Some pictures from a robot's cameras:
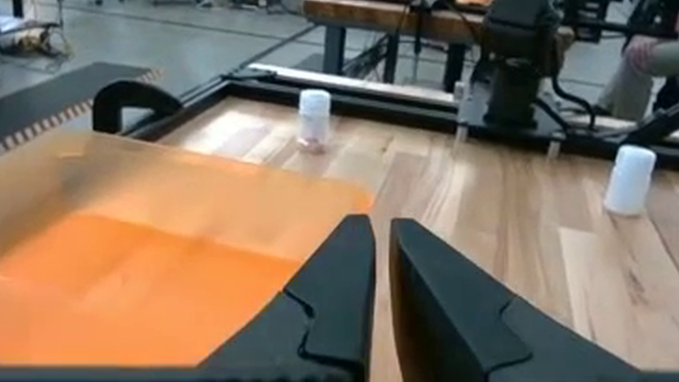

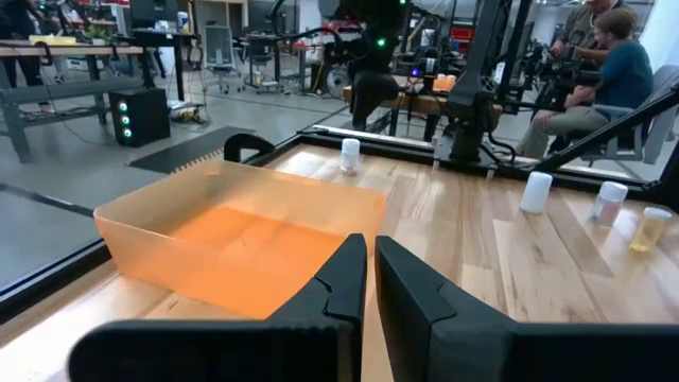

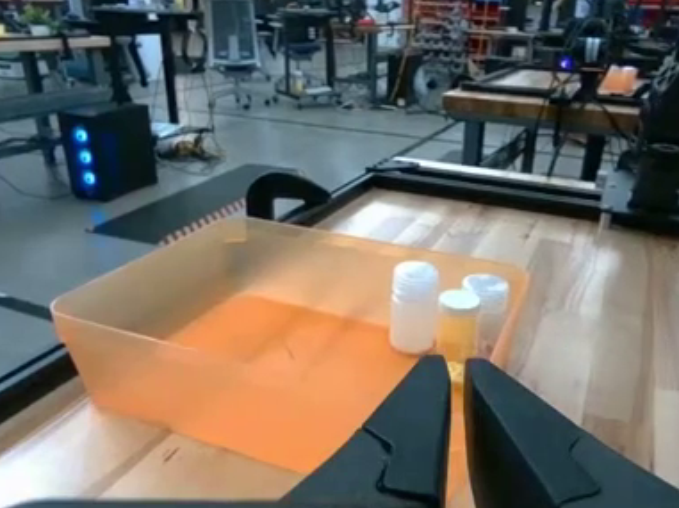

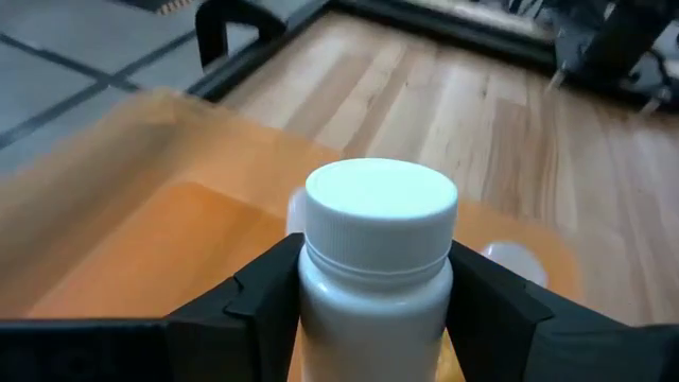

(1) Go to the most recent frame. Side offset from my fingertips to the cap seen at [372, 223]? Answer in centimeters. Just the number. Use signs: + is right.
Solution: -0.4
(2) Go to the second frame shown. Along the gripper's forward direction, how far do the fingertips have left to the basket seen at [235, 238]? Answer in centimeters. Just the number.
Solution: 28.3
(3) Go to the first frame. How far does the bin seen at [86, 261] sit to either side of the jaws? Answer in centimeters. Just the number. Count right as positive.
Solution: -18.5
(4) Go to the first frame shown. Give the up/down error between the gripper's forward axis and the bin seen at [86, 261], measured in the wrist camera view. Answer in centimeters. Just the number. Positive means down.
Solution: +16.8
